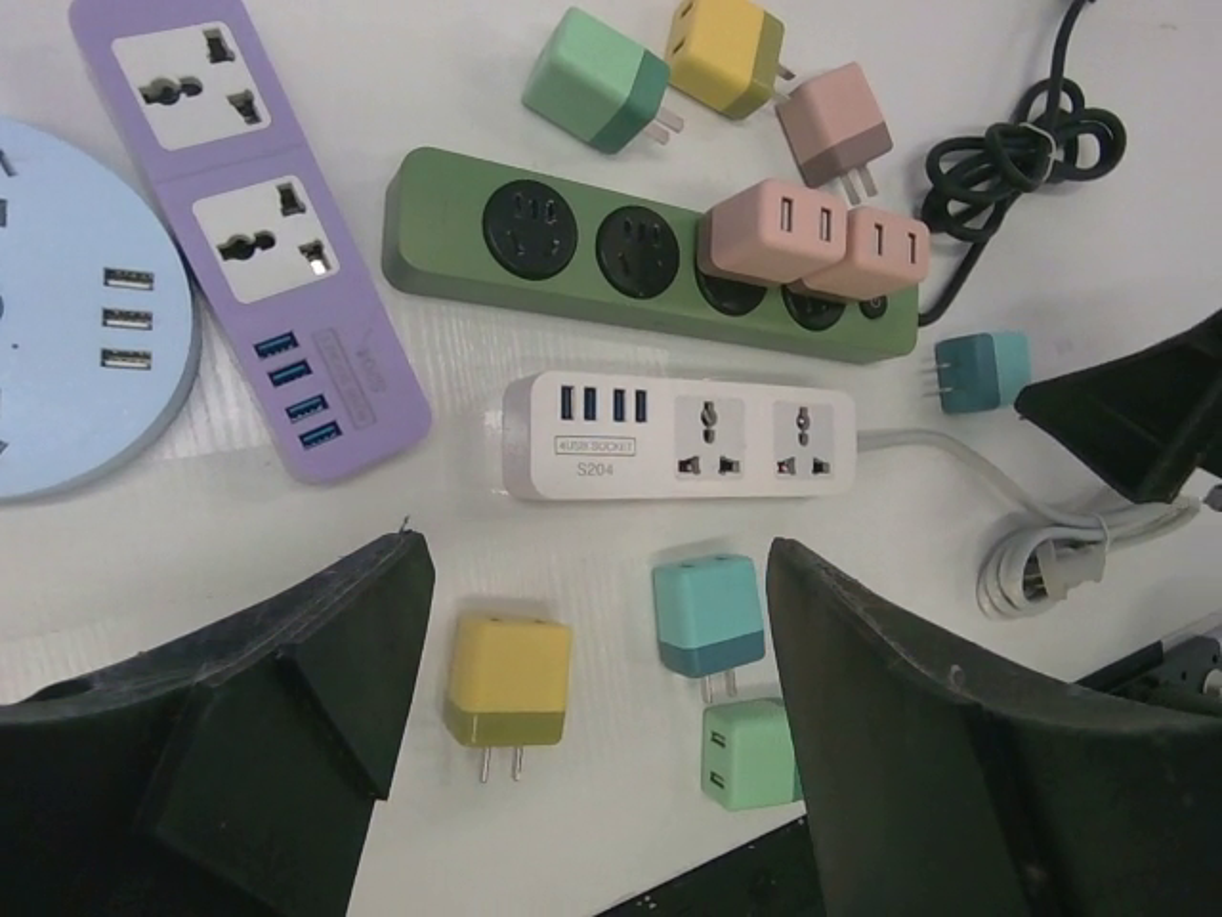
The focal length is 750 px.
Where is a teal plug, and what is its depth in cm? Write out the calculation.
Position in the image: (596, 85)
Opposite edges: (542, 51), (675, 130)
Span in the image = sqrt((675 - 542)^2 + (130 - 51)^2) = 155 px
Physical span ≈ 6.0 cm
Depth = focal length * physical span / span in the image = 750 * 6.0 / 155 = 29.0 cm
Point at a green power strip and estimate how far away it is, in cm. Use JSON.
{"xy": [489, 234], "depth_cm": 26.7}
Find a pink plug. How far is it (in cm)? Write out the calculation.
Position in the image: (778, 230)
Opposite edges: (701, 227), (844, 237)
Span in the image = sqrt((844 - 701)^2 + (237 - 227)^2) = 143 px
Physical span ≈ 5.5 cm
Depth = focal length * physical span / span in the image = 750 * 5.5 / 143 = 28.8 cm
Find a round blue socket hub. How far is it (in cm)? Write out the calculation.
Position in the image: (100, 319)
Opposite edges: (100, 165), (100, 474)
Span in the image = 474 - 165 = 309 px
Physical span ≈ 9.1 cm
Depth = focal length * physical span / span in the image = 750 * 9.1 / 309 = 22.1 cm
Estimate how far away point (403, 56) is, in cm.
28.4
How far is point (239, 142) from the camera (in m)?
0.232
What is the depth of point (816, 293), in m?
0.324
